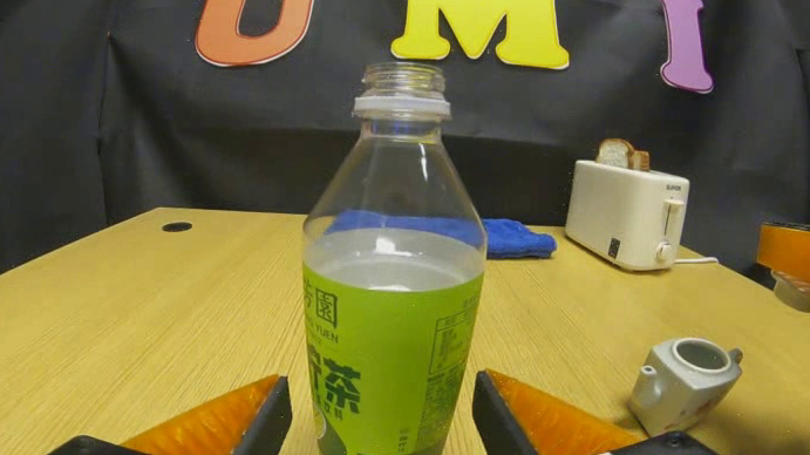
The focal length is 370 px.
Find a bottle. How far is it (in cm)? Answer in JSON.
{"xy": [393, 253], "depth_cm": 10.1}
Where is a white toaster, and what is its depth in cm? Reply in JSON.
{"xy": [627, 206], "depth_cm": 42.6}
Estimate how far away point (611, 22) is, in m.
0.535
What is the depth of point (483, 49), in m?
0.576
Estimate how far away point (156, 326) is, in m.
0.262
